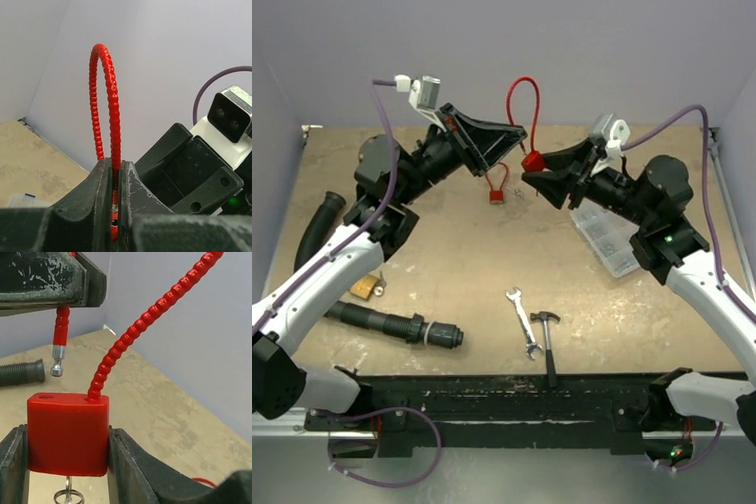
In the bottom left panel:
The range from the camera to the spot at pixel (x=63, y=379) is 763 mm.
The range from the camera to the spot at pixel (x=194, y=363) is 751 mm.
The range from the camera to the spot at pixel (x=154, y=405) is 736 mm.
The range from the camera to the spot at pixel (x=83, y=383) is 760 mm.
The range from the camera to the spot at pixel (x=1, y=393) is 693 mm.
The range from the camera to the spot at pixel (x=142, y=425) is 682 mm.
